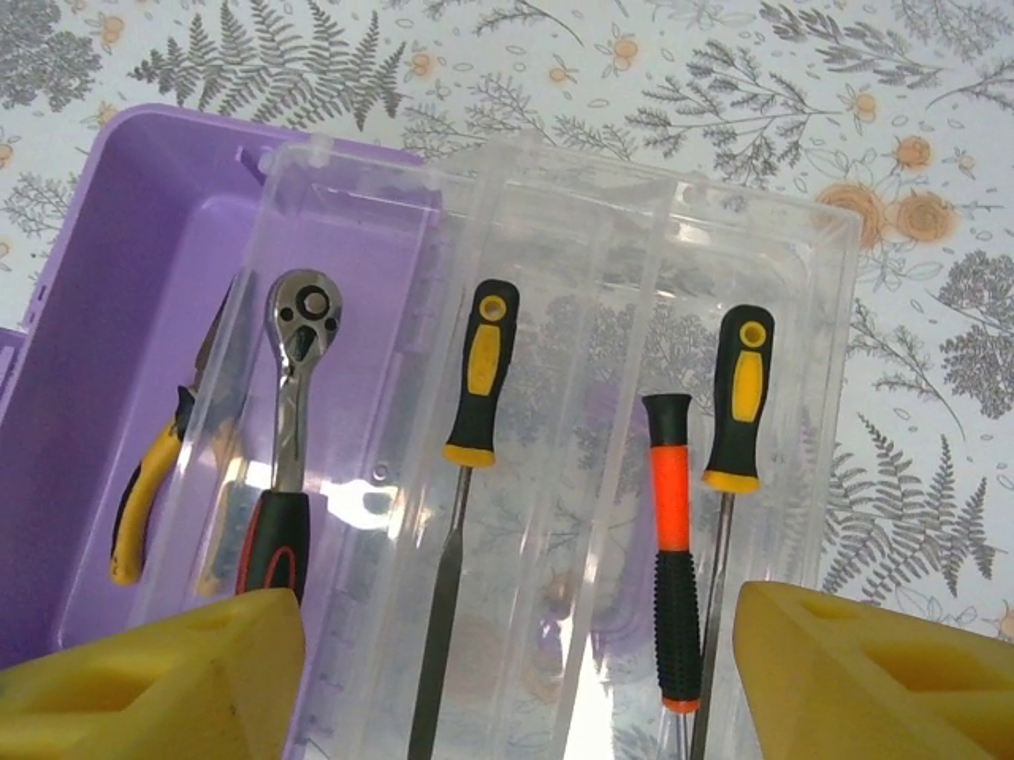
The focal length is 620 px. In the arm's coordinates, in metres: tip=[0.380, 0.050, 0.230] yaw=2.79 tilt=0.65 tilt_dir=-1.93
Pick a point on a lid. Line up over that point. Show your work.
Lid: at (634, 317)
Where the gripper would land: (513, 545)
Offset right in the picture ≈ 0.066 m
Offset up in the picture ≈ 0.115 m
Picture right, in the arm's axes = (cos(yaw), sin(yaw)) = (cos(2.79), sin(2.79)) = (-0.939, 0.344)
Picture up, in the arm's axes = (-sin(yaw), cos(yaw)) = (-0.344, -0.939)
Move = offset right × picture right + offset up × picture up = 0.066 × (-0.939, 0.344) + 0.115 × (-0.344, -0.939) = (-0.102, -0.085) m
Target = tip + move = (0.380, 0.050) + (-0.102, -0.085) = (0.278, -0.035) m
Length of the move = √((-0.102)² + (-0.085)²) = 0.133 m
Lined up before moving (within 0.02 m)? 0.133 ≥ 0.02, so no
